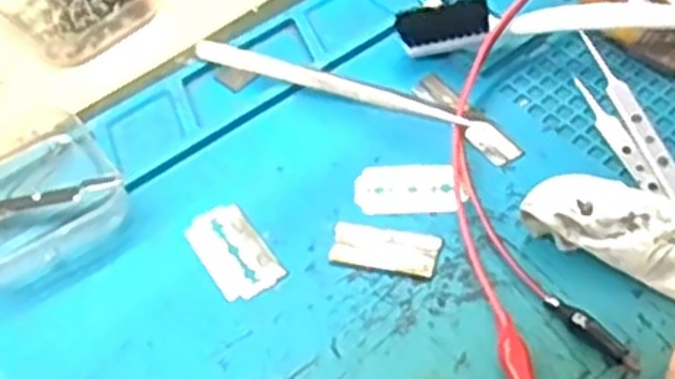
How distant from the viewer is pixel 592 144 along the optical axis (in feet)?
1.182

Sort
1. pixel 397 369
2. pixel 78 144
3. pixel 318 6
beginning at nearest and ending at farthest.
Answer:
1. pixel 397 369
2. pixel 78 144
3. pixel 318 6

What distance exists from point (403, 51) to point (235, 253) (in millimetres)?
121

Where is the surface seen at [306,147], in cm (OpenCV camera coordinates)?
(-1.2, -1.7, 36.9)

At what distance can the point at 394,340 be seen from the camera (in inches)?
12.17

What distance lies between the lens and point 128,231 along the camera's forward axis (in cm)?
34.4

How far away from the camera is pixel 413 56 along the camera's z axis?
1.294ft

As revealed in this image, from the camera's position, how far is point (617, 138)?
0.358 meters

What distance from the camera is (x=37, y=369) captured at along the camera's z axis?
310 millimetres

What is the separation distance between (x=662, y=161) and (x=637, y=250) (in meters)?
0.040

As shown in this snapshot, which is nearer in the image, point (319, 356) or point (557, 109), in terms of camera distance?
point (319, 356)

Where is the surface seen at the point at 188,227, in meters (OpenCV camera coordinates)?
(-0.056, 0.014, 0.345)

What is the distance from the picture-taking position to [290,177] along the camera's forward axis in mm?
359

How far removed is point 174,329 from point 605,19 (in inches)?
8.48

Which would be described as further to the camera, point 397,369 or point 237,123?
point 237,123

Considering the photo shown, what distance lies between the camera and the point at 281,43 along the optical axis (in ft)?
1.332

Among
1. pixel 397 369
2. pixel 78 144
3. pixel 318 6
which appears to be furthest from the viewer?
pixel 318 6

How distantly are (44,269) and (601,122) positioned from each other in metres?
0.220

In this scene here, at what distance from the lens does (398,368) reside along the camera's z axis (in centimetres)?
30.2

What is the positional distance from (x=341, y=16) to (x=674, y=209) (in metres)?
0.174

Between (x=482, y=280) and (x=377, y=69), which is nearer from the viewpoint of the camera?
(x=482, y=280)

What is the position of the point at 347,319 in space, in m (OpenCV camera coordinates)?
(0.004, 0.045, 0.315)

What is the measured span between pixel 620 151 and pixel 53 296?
0.220m
